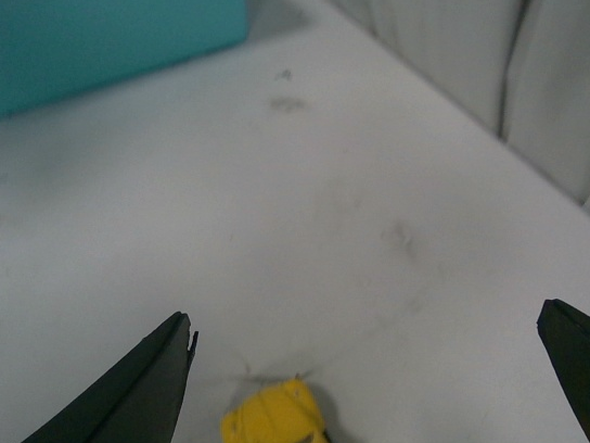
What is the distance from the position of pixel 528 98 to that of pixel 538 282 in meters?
0.125

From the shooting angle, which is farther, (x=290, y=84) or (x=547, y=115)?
(x=290, y=84)

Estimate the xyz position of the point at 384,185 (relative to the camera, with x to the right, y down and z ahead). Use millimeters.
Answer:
(69, -28, 330)

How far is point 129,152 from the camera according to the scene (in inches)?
14.62

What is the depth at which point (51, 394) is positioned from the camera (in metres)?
0.248

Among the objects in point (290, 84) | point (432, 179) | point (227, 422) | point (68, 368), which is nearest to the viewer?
point (227, 422)

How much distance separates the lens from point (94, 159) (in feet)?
1.215

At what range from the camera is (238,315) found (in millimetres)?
272

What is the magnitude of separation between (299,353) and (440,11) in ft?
0.879

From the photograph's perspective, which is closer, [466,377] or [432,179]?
[466,377]

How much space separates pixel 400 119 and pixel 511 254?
15.6 cm

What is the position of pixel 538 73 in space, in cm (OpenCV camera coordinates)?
(15.6, -9.5, 26.8)

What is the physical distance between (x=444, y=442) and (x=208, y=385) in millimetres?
129

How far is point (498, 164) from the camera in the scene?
333mm

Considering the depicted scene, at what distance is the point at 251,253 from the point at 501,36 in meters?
0.227

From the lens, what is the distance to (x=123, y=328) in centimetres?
27.1

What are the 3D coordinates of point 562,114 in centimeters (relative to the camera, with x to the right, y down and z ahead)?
(17.4, -7.0, 27.1)

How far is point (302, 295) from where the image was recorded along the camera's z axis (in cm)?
27.7

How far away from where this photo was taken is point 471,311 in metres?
0.259

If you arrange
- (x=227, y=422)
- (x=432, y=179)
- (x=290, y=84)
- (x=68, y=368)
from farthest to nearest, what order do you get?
(x=290, y=84) > (x=432, y=179) > (x=68, y=368) > (x=227, y=422)

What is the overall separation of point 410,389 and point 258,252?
131 millimetres

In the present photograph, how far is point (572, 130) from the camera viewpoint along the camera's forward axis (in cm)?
27.2

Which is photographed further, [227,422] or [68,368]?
[68,368]
